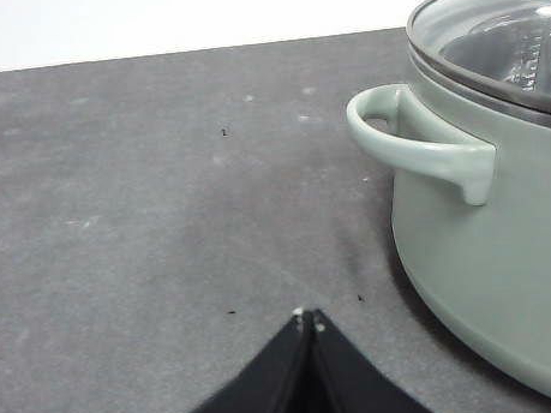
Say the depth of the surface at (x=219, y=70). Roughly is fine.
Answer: Approximately 67 centimeters.
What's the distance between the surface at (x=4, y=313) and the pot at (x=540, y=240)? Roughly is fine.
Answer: Approximately 29 centimeters.
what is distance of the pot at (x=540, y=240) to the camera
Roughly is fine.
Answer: Approximately 19 centimeters.
